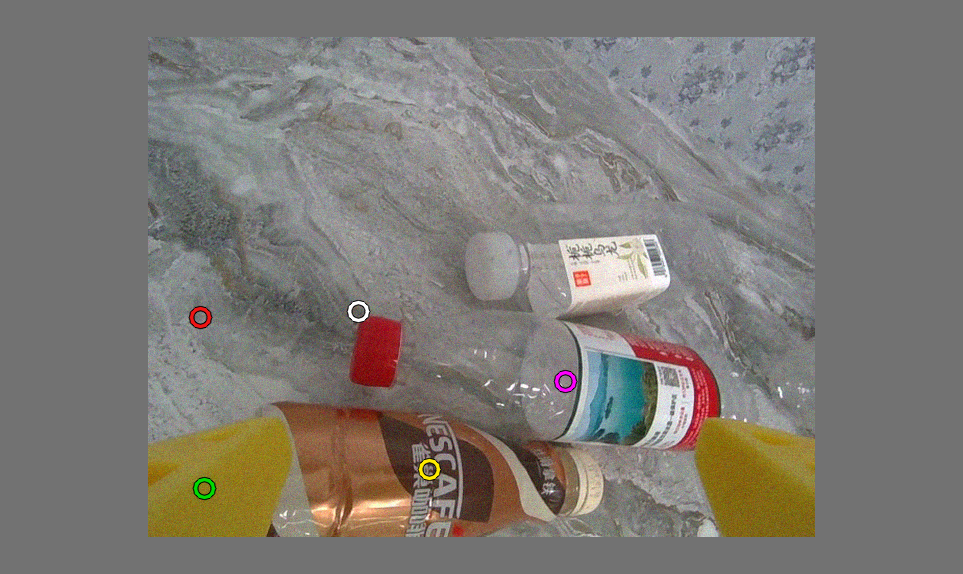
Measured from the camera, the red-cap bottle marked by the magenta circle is 18.8 cm away.
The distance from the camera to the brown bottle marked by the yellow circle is 15.3 cm.
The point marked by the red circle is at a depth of 19.6 cm.
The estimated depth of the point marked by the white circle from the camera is 22.7 cm.
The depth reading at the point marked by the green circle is 6.8 cm.
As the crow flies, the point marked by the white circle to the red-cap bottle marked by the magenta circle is 11.9 cm.
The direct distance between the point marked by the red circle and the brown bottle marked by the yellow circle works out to 13.6 cm.
